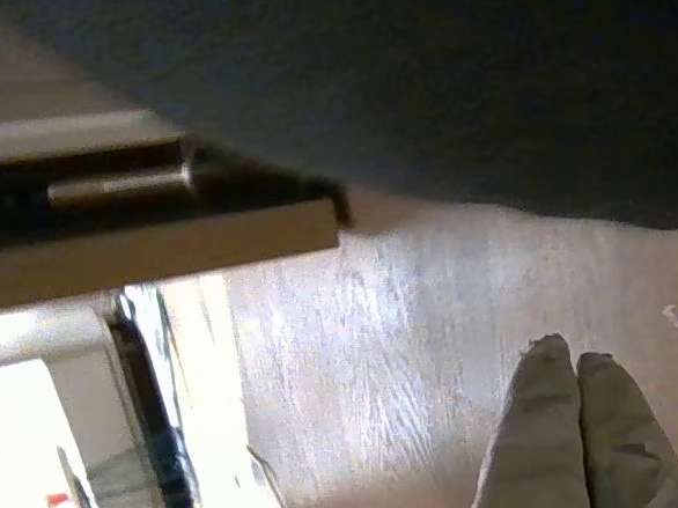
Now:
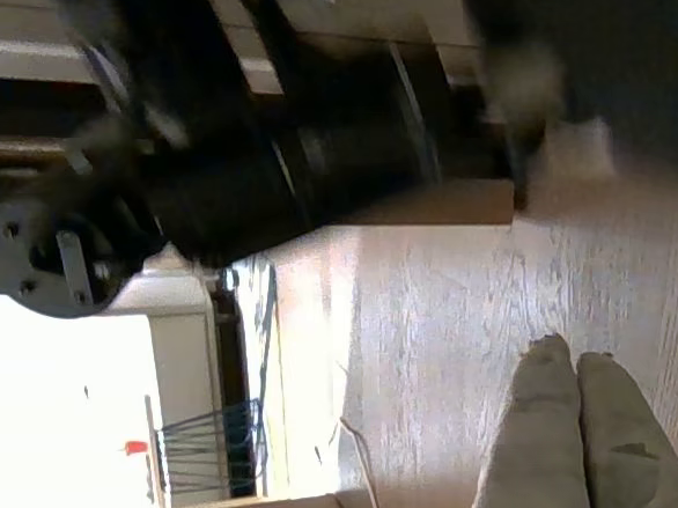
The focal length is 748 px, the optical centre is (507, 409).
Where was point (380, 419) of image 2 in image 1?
[279, 447]
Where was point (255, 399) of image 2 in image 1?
[175, 427]
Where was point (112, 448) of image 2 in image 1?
[36, 503]
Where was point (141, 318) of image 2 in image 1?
[38, 364]
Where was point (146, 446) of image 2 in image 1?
[67, 496]
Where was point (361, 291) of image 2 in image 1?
[235, 317]
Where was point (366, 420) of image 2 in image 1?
[268, 448]
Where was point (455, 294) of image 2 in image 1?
[313, 318]
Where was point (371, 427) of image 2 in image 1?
[274, 455]
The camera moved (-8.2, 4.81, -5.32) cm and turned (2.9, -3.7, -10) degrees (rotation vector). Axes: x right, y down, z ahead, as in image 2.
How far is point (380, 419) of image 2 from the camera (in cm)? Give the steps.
In image 1: (279, 447)
Lens distortion: small
Corrected for the turn = (279, 447) rotated by (-2.9, 3.7, 10) degrees = (324, 448)
Disparity in x = 324 - 380 = -56 px
Pixels from centre = 324 - 507 = -183 px
Depth = (focal length × move right - pixels from centre × move ahead) / disparity = (748 × (-8.2) - (-183) × (-5.32)) / (-56) = (-6133.6 - 973.56) / (-56) = -7107.16 / (-56) = 126.9 cm
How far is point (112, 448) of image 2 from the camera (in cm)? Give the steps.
In image 1: (36, 503)
Lens distortion: too large to triangulate
Depth by eye ≈ 303.2 cm
